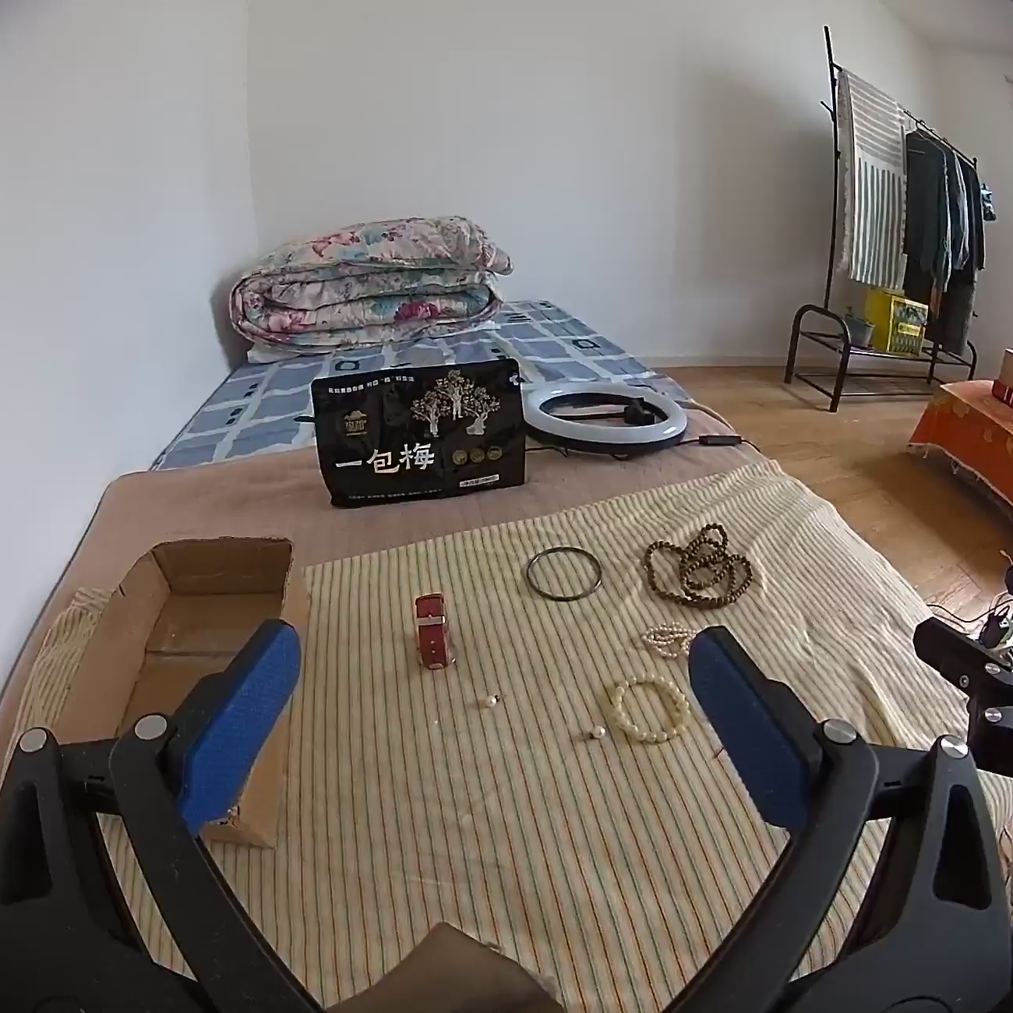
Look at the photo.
In an upside-down mirrored copy of this picture, flipped only top to bottom, which half holds the part of the cardboard box at (190, 603): left or right? left
To get the cardboard box at (190, 603) out of the picture by the longest sideways route, do I slide it left or right? right
